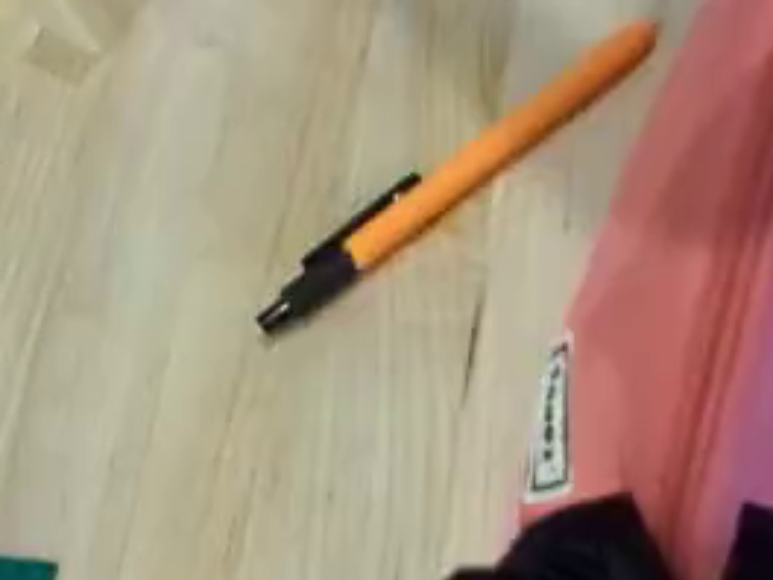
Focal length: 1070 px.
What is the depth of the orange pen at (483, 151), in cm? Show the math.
Real size ≈ 14.5 cm
Edges: (259, 324), (654, 21)
Apparent size = √((654 − 259)² + (324 − 21)²) = 498 px
Distance = focal length × real size ÷ apparent size = 1070 × 14.5 ÷ 498 = 31.2 cm
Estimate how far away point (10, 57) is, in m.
0.371
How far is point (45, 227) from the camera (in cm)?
34.4
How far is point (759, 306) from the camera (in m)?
0.185
